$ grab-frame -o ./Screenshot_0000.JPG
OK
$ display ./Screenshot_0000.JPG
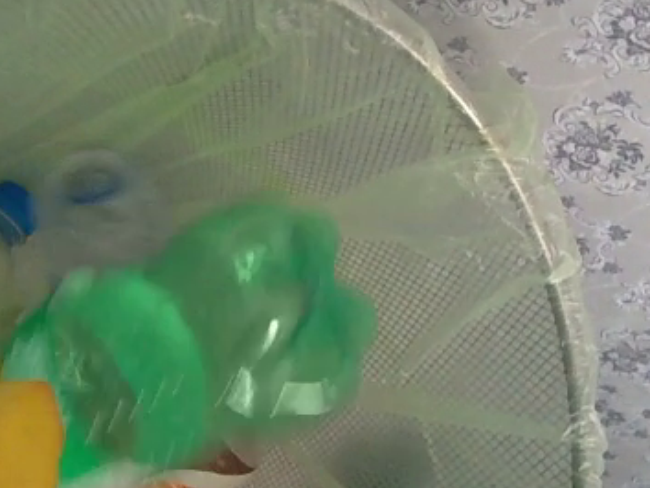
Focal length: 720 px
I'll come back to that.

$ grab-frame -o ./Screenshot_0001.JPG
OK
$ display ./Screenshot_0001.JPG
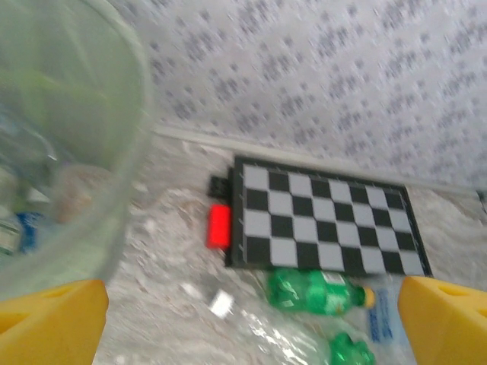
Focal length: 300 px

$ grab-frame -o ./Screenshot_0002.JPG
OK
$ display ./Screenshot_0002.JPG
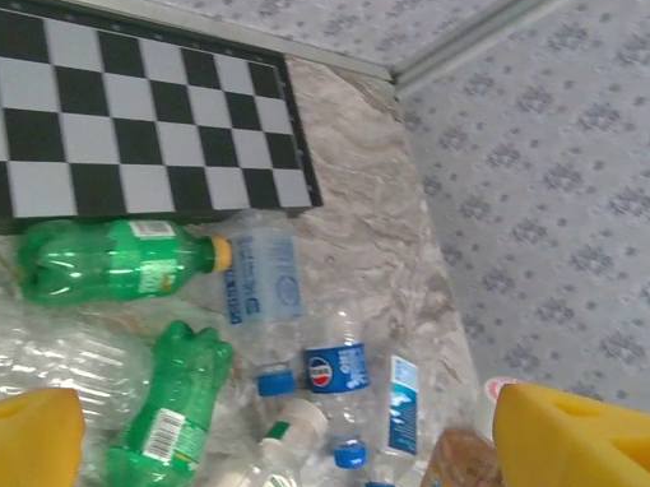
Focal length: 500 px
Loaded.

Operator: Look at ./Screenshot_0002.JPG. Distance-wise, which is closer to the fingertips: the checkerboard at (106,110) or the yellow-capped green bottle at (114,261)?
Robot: That's the yellow-capped green bottle.
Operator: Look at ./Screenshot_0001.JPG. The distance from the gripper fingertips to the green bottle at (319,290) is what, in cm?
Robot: The fingertips are 35.0 centimetres from the green bottle at (319,290).
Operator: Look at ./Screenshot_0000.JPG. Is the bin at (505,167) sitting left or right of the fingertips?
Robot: The bin at (505,167)? right.
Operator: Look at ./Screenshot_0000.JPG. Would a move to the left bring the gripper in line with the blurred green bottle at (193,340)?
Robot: Yes.
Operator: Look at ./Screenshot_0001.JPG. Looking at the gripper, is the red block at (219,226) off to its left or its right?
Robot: left
